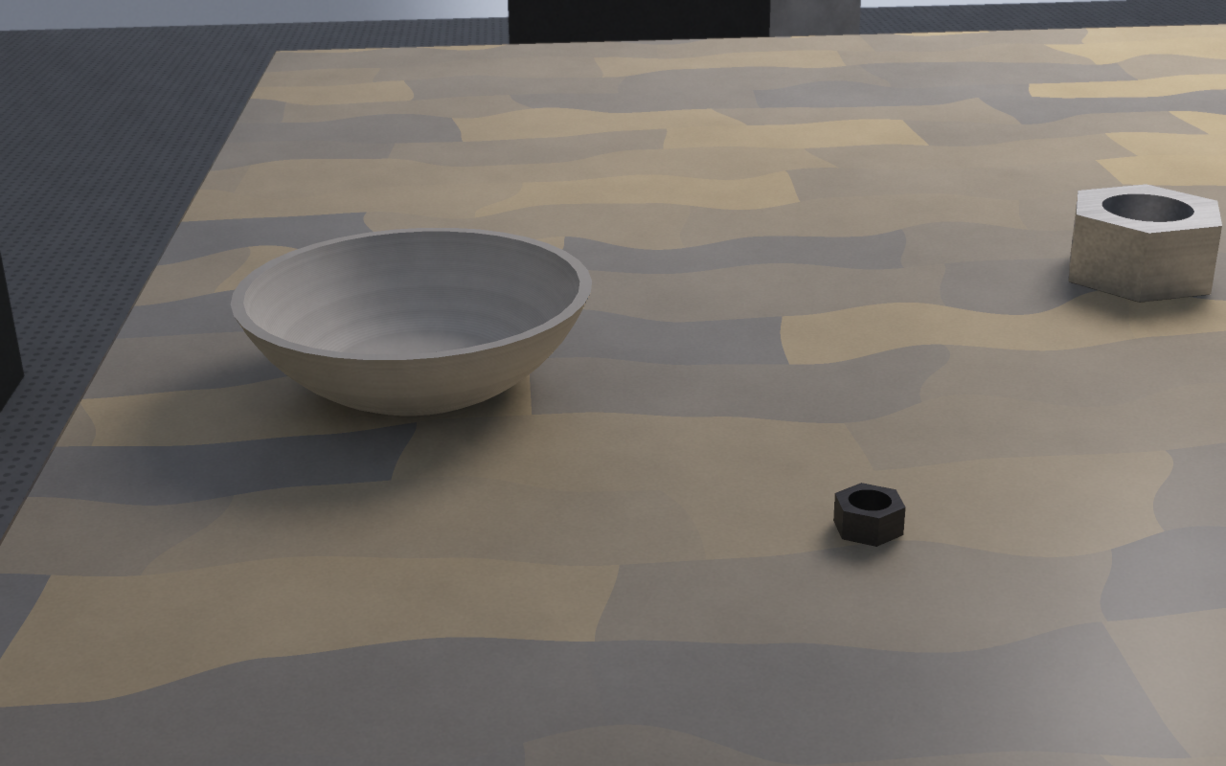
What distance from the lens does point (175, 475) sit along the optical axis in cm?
34.0

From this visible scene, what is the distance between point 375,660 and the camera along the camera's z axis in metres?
0.276

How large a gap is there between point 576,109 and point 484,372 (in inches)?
11.48

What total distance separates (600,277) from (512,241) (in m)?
0.049

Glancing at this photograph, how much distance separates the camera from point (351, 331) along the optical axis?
0.398 metres

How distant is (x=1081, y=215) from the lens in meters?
0.429

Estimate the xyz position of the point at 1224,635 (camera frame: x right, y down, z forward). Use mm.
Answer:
(112, 46, 280)

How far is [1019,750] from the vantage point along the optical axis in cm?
25.1

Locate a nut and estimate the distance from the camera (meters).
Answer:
(1145, 246), 0.418 meters

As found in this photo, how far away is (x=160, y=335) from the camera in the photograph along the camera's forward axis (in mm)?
412

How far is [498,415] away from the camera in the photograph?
0.366 meters

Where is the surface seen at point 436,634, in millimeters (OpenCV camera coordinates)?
(-33, 46, 283)

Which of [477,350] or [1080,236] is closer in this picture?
[477,350]

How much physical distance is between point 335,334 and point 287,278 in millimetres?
19

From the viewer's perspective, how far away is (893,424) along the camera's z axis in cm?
35.9

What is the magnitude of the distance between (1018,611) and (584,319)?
0.167 m

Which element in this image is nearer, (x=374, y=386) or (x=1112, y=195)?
(x=374, y=386)

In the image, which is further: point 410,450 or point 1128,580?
point 410,450
